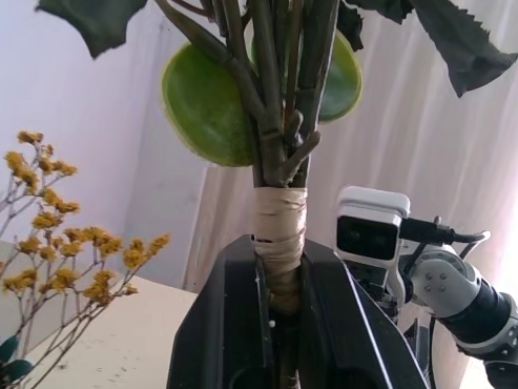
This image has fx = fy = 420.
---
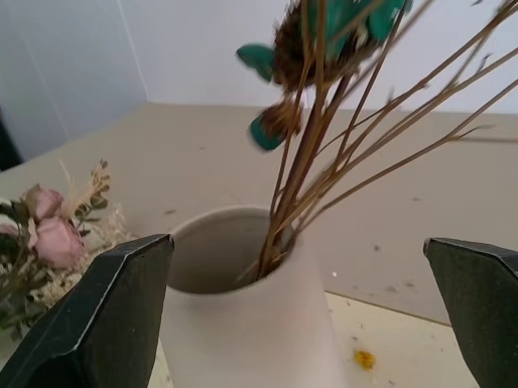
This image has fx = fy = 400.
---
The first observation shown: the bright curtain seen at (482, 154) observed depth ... 113.0 centimeters
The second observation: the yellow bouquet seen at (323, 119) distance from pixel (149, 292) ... 6.3 centimeters
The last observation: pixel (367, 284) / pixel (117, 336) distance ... 27.5 centimeters
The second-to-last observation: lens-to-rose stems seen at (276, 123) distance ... 7.7 centimeters
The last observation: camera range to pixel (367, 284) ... 31.4 centimeters
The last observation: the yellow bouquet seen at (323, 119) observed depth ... 10.9 centimeters
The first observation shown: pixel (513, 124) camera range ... 111.2 centimeters
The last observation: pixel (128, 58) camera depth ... 87.0 centimeters
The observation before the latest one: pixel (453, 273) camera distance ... 33.8 centimeters
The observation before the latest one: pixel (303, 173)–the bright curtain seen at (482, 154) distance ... 120.2 centimeters
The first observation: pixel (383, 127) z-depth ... 115.9 centimeters
